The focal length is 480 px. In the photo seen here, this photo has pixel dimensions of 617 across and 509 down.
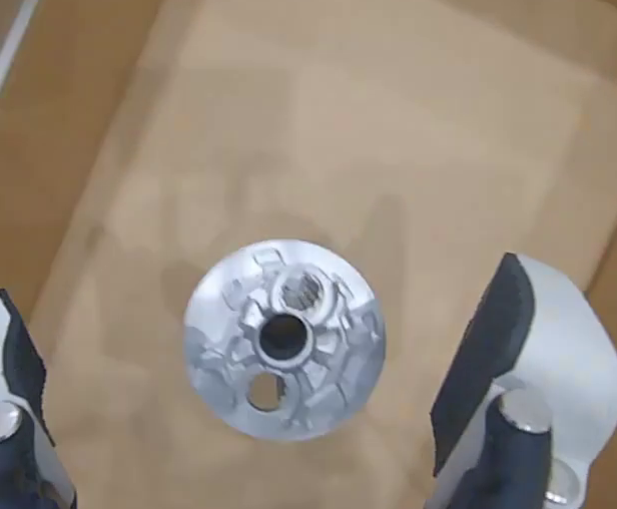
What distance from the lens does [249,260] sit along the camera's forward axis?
5.39 inches

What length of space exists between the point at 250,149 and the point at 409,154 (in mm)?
66

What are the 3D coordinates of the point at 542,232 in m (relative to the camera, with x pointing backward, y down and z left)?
(-0.207, -0.008, -0.096)

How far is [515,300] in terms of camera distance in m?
0.094

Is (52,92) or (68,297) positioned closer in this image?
(52,92)

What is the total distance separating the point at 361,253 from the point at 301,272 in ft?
0.232

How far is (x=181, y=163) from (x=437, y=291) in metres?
0.119

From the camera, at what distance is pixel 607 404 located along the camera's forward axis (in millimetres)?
84

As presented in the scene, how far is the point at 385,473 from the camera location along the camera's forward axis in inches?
8.29

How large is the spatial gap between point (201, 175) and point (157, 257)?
0.039m

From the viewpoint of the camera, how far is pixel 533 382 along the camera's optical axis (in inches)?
3.30

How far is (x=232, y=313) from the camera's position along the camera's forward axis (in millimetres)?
137

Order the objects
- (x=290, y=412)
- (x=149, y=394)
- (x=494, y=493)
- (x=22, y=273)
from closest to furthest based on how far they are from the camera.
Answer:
(x=494, y=493)
(x=290, y=412)
(x=22, y=273)
(x=149, y=394)

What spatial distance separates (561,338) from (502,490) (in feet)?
0.095

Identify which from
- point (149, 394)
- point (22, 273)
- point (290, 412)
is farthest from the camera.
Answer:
point (149, 394)

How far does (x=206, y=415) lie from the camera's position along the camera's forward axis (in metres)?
0.206

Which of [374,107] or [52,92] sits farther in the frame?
[374,107]

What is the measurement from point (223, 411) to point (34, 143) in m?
0.105

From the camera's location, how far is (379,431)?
0.209 m

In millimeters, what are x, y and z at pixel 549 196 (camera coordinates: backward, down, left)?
(-206, -23, -99)

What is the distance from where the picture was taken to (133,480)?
0.679 ft

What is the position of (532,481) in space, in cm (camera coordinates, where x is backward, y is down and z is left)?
(-7.2, 3.3, -3.2)

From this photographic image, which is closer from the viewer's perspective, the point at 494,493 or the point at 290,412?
the point at 494,493
